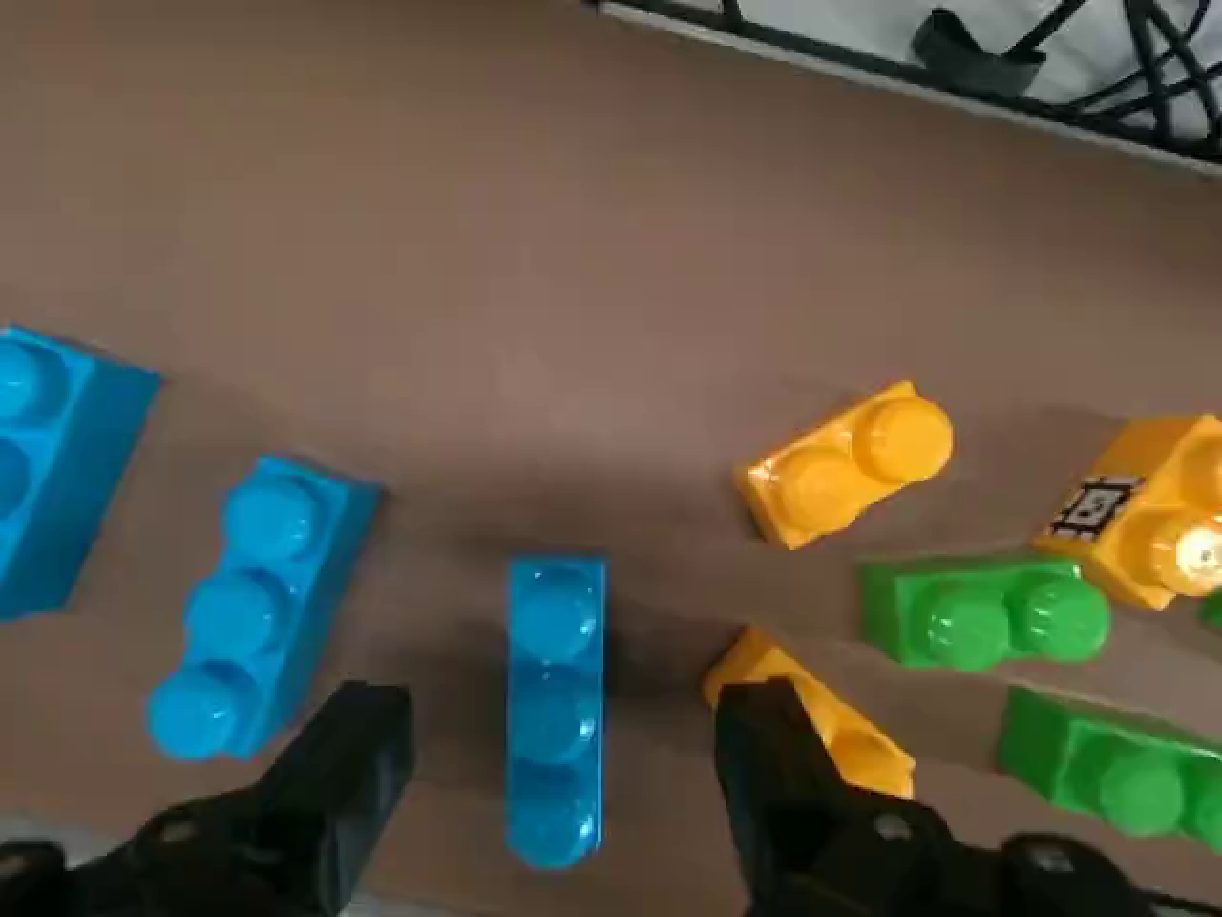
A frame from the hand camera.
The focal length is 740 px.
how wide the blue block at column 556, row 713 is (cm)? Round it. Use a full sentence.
To grasp the blue block at column 556, row 713, the gripper must open about 3 centimeters.
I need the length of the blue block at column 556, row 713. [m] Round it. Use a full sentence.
The estimated length of the blue block at column 556, row 713 is 0.09 meters.
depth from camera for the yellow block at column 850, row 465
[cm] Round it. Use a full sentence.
In camera coordinates, the yellow block at column 850, row 465 has a depth of 23 centimeters.
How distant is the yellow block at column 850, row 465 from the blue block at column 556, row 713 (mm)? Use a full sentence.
Taking depth into account, the blue block at column 556, row 713 and the yellow block at column 850, row 465 are 115 millimeters apart.
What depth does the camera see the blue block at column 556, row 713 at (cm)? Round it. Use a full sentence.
The camera sees the blue block at column 556, row 713 at a depth of 22 centimeters.
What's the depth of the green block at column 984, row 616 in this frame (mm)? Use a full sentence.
The distance between the lens and the green block at column 984, row 616 is 225 millimeters.
